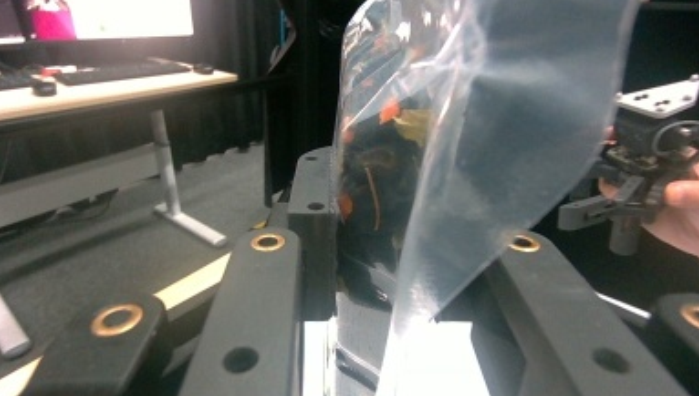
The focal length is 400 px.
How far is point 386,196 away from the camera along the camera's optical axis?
0.266ft

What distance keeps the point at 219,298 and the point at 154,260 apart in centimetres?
181.4

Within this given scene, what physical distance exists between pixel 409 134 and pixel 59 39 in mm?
1763

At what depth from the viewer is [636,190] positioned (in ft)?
1.128

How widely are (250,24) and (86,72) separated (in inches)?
52.11

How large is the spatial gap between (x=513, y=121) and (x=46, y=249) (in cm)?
214.7

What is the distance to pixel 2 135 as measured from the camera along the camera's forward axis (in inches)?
34.10

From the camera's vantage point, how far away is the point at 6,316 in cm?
131.2

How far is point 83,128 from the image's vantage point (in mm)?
1818

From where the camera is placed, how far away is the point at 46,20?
1333mm

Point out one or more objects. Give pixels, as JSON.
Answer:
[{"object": "film", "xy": [497, 139]}]

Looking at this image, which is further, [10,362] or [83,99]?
[10,362]

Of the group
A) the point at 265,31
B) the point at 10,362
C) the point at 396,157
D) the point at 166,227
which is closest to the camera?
the point at 396,157

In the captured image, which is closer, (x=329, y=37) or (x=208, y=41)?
(x=329, y=37)

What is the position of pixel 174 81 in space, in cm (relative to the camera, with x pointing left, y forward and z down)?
(59.7, 132.6, -39.8)

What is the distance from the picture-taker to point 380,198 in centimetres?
8.2

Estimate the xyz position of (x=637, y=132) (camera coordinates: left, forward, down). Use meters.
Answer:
(-0.259, 0.355, -0.059)

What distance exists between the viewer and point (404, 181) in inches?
3.06
